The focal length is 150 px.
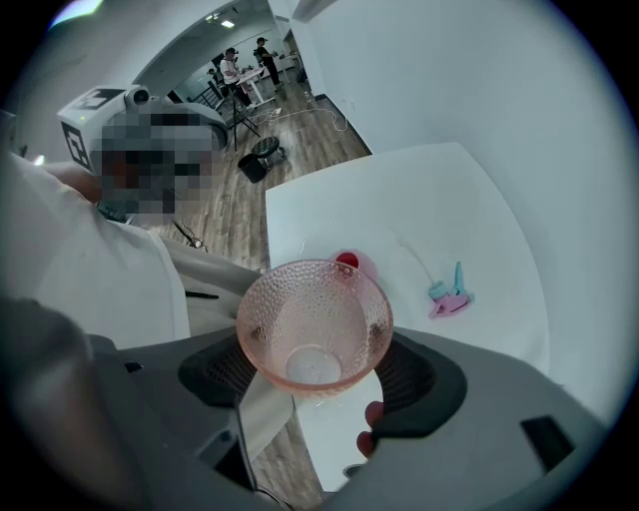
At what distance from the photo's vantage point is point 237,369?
0.200 ft

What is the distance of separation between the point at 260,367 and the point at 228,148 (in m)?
3.322

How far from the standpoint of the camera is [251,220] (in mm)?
1437

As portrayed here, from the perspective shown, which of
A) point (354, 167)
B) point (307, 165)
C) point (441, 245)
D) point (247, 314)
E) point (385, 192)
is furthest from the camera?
point (307, 165)

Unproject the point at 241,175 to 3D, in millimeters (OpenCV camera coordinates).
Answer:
(-989, -1043, 1757)

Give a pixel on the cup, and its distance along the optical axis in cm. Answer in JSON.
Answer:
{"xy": [312, 320], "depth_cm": 9.6}

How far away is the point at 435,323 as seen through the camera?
8.07 inches

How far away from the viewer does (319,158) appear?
146.5 centimetres

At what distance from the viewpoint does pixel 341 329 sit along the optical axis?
0.298 feet

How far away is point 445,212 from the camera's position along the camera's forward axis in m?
0.253

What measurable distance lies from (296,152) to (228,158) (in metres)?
1.346

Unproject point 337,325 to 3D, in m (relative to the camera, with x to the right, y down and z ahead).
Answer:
(0.014, 0.047, 0.093)

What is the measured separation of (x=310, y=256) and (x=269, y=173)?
1.690m

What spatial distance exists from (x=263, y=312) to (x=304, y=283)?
31 millimetres

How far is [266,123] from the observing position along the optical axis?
2.140m

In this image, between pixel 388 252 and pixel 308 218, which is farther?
pixel 308 218

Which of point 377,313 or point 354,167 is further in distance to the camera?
point 354,167

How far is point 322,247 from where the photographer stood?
0.302 m
